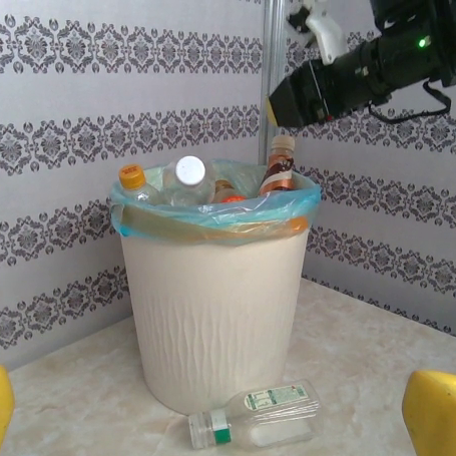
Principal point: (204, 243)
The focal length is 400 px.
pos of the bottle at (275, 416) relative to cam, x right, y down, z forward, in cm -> [8.6, 21.0, 47.8]
